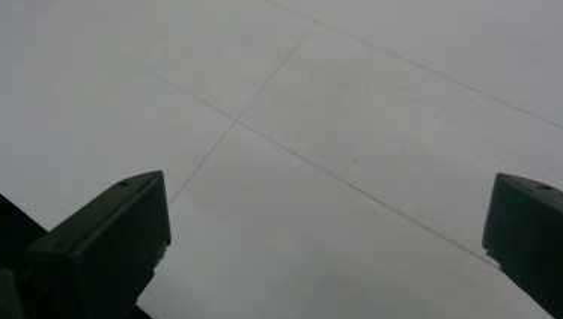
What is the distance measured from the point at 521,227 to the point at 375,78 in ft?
0.467

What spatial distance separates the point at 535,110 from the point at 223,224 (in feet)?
0.623

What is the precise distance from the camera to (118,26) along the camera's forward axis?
240 mm

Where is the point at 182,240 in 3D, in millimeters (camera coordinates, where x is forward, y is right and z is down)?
(173, -52, 43)

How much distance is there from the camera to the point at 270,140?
0.192 m

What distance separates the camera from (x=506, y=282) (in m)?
0.151

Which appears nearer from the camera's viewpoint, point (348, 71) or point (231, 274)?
point (231, 274)

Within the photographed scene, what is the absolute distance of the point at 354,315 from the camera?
0.151m

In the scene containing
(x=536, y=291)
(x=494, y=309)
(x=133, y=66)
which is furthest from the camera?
(x=133, y=66)

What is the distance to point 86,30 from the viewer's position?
0.791 feet

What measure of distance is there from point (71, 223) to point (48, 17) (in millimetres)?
256

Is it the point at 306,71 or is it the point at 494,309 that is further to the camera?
the point at 306,71

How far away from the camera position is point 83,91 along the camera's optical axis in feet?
0.719

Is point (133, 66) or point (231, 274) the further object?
point (133, 66)

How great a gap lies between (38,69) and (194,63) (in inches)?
4.29

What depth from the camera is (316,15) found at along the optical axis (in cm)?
22.9

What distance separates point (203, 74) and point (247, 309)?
145mm

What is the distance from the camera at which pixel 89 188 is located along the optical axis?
190mm

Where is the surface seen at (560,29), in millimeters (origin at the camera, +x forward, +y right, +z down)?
(205, 181, -84)

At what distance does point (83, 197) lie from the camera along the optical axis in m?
0.188

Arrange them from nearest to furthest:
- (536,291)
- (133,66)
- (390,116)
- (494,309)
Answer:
(536,291) < (494,309) < (390,116) < (133,66)

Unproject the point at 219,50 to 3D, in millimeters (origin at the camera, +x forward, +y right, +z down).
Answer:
(223, -42, -73)

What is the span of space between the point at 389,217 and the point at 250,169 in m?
0.080
